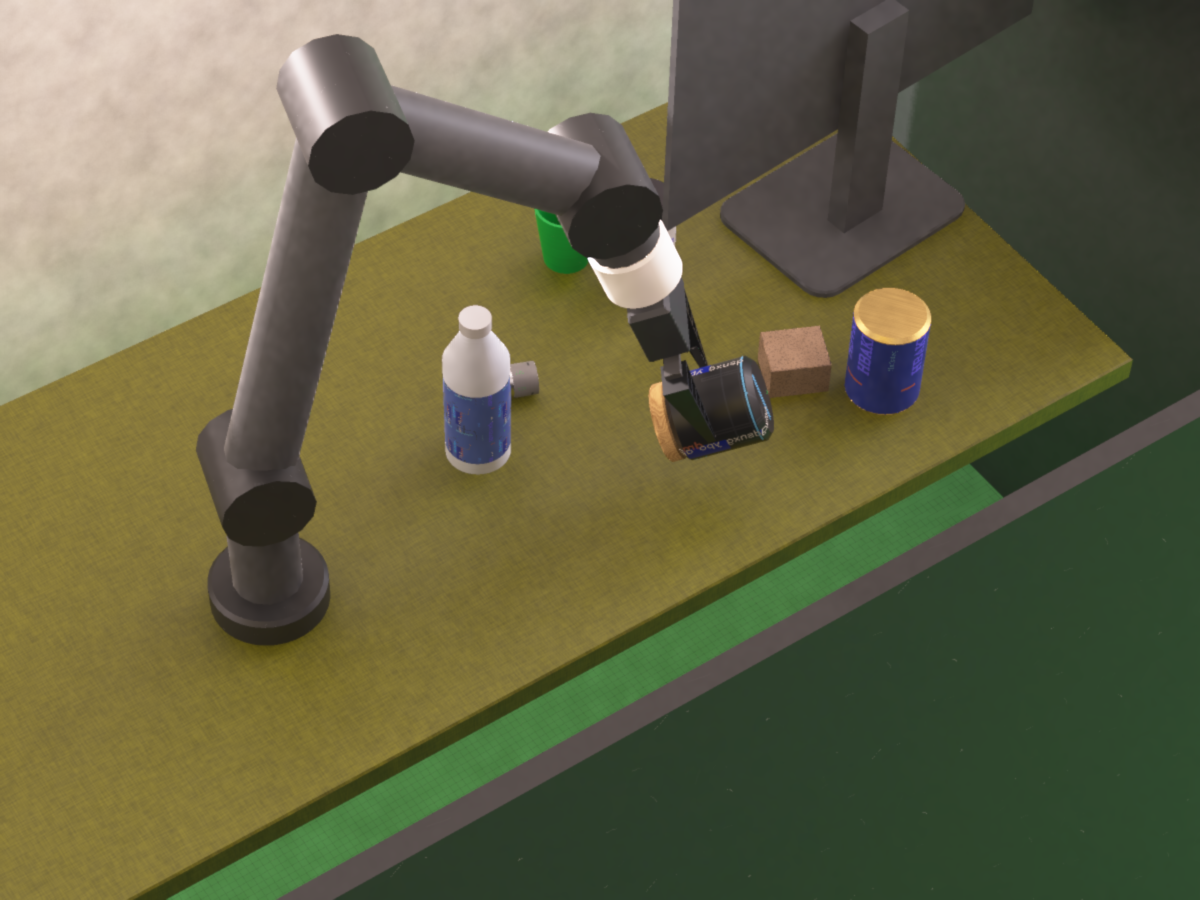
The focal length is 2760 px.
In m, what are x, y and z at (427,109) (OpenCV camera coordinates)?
(-0.135, -0.266, 2.156)

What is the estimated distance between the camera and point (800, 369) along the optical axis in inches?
106.05

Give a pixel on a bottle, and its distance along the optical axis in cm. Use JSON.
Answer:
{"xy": [476, 395], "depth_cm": 256.2}

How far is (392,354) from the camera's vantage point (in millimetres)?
2748

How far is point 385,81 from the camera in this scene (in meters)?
2.12

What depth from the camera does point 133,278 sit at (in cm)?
283.9

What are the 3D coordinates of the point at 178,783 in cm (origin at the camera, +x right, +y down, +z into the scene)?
(-36.8, 29.1, 241.5)

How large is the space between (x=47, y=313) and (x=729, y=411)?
74.0 cm

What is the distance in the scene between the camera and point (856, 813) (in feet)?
7.03

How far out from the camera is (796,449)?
2.68m

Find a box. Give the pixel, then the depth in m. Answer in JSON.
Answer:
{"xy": [794, 361], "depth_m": 2.698}

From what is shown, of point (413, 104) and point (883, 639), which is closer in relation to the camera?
point (883, 639)

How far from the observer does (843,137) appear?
9.085 ft

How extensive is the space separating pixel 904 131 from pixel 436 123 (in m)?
1.22

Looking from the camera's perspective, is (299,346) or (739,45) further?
(739,45)

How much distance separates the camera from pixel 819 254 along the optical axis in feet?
9.30

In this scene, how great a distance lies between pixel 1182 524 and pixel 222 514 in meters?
0.81

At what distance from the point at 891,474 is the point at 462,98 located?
2.147 ft

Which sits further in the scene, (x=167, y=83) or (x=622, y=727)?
(x=167, y=83)
